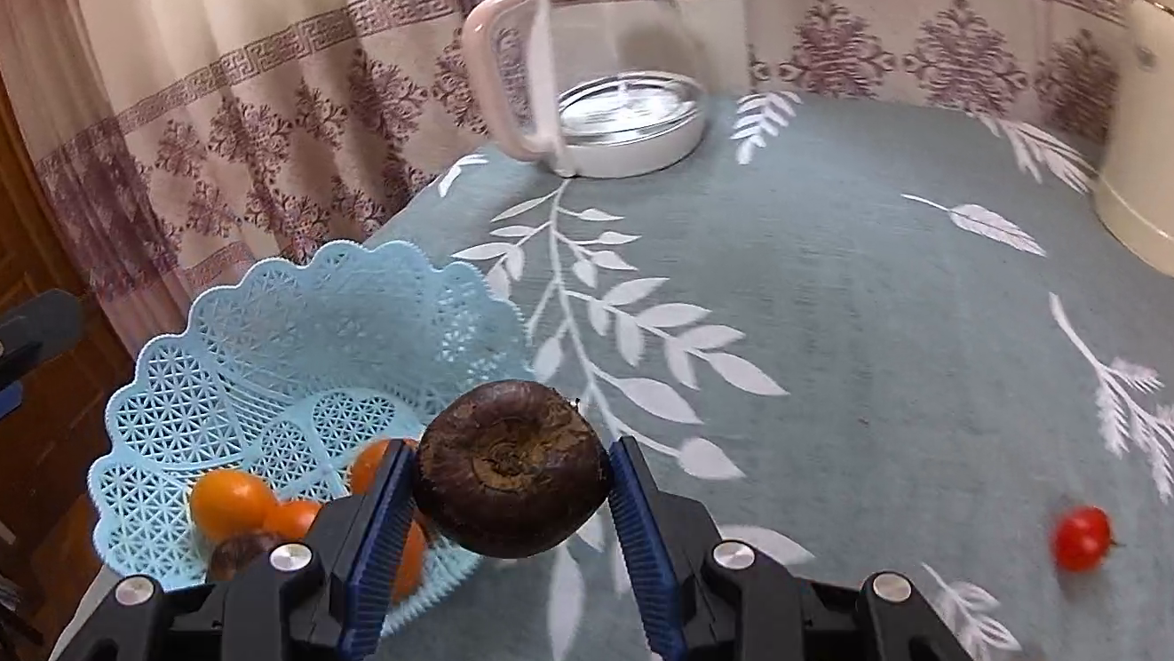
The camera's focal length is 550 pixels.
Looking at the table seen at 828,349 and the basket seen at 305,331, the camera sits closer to the table.
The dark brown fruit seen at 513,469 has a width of 4.0 cm.
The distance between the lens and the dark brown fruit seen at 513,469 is 10.7 cm.
